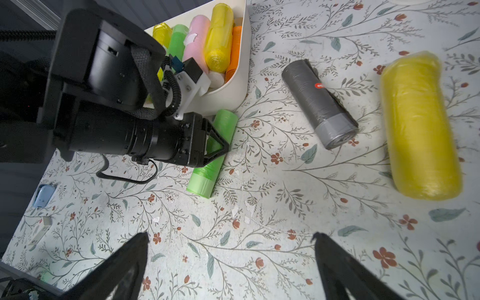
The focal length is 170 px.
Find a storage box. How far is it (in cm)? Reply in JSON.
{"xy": [233, 91], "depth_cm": 29.2}
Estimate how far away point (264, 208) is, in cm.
25.6
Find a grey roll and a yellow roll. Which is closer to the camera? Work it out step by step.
Grey roll: at (319, 103), depth ≈ 24.4 cm
Yellow roll: at (418, 124), depth ≈ 18.8 cm
Compare the depths: 18.8 < 24.4
Closer: yellow roll
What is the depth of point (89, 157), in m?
0.48
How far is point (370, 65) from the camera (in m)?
0.28
